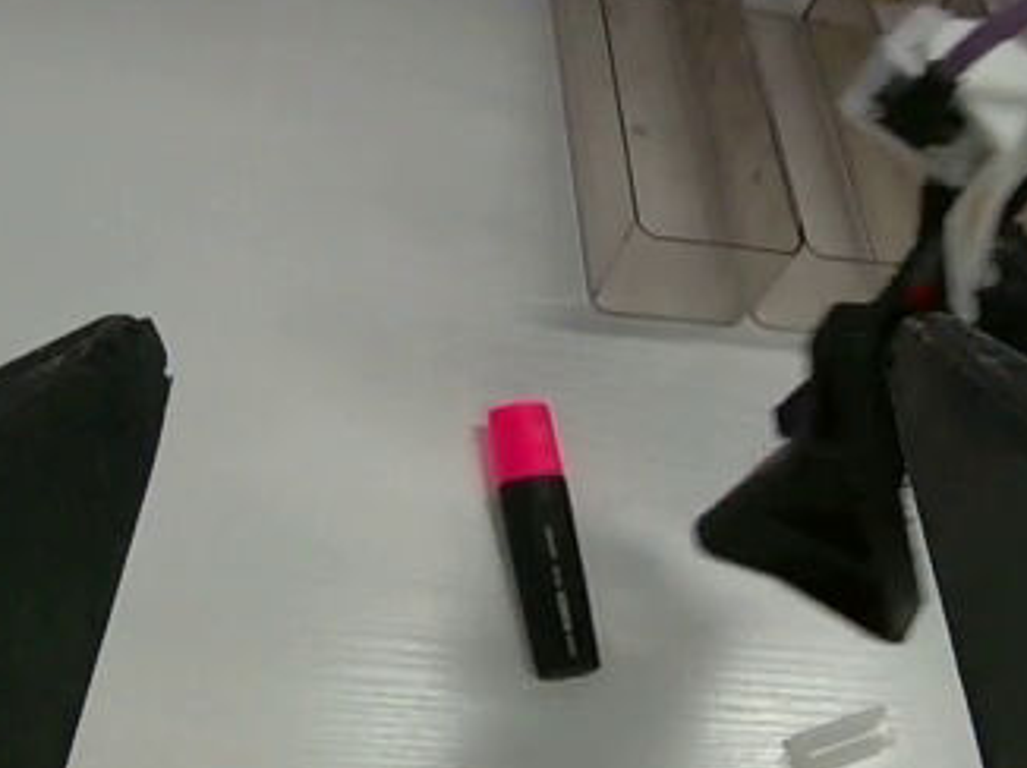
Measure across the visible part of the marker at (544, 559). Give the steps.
Real span ~ 10.2 cm
Edge pixels: (512, 403), (568, 674)
Span in the image = sqrt((568 - 512)**2 + (674 - 403)**2) = 277 px
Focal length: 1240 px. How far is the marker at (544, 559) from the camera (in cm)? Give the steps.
Depth = focal length * real span / span in the image = 1240 * 10.2 / 277 = 45.7 cm
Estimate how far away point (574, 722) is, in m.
0.43
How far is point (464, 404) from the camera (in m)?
0.49
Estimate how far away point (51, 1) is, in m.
0.55
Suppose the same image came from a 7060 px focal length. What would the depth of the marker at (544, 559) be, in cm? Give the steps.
Depth = focal length * real span / span in the image = 7060 * 10.2 / 277 = 260.0 cm
